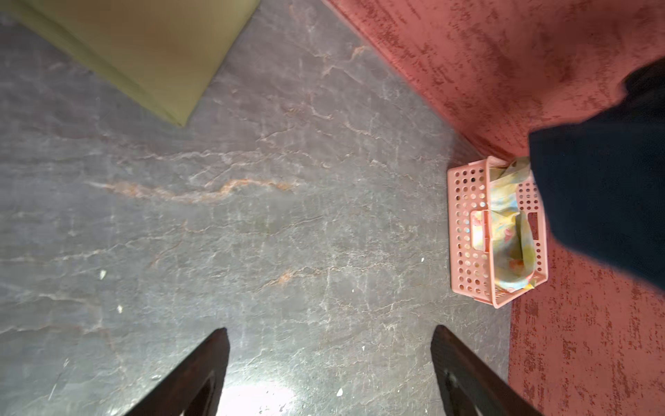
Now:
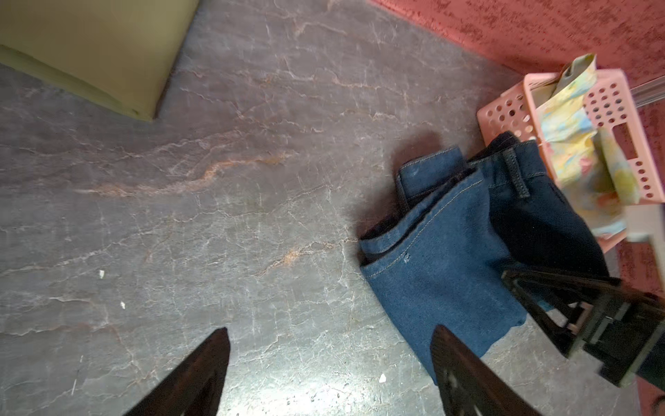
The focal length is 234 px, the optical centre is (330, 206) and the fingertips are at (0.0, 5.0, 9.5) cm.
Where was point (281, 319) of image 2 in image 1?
[267, 334]
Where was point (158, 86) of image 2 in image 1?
[197, 96]
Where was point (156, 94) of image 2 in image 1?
[194, 102]
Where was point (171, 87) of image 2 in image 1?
[205, 96]
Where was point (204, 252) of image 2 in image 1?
[209, 264]
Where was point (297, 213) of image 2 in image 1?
[296, 238]
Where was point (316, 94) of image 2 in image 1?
[330, 133]
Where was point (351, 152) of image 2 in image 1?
[348, 191]
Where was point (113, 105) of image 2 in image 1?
[145, 101]
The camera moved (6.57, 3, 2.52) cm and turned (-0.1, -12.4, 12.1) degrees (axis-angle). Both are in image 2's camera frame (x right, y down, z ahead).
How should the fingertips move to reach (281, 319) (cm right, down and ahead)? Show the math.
Same point in image 1: (267, 334)
Lens distortion: small
Without the rotation = (267, 334) rotated by (0.1, 12.4, -12.1) degrees = (346, 336)
Shift in x = 346 - 281 = 65 px
Pixels from centre = 346 - 330 = 16 px
Depth = (focal length * move right - pixels from centre * move ahead) / shift = (234 * 6.57 - 16 * 2.52) / 65 = (1537.38 - 40.32) / 65 = 1497.06 / 65 = 23.0 cm
Right of the camera ≈ -4.8 cm
Down from the camera ≈ 10.5 cm
Offset = (right, down, depth) - fingertips = (-4.8, 10.5, 23.0) - (0.0, 5.0, 9.5) = (-4.8, 5.5, 13.5) cm
Would closing now pinch that exact spot? no
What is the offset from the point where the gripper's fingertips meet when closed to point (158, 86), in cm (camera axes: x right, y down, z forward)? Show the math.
Same point in image 1: (197, 96)
Lens distortion: small
Without the rotation = (197, 96) rotated by (0.1, 12.4, -12.1) degrees = (240, 129)
Shift in x = 240 - 158 = 82 px
Pixels from centre = 240 - 330 = -90 px
Depth = (focal length * move right - pixels from centre * move ahead) / shift = (234 * 6.57 - (-90) * 2.52) / 82 = (1537.38 - (-226.8)) / 82 = 1764.18 / 82 = 21.5 cm
Right of the camera ≈ -15.8 cm
Down from the camera ≈ -10.4 cm
Offset = (right, down, depth) - fingertips = (-15.8, -10.4, 21.5) - (0.0, 5.0, 9.5) = (-15.8, -15.4, 12.0) cm
Would closing now pinch that exact spot? no
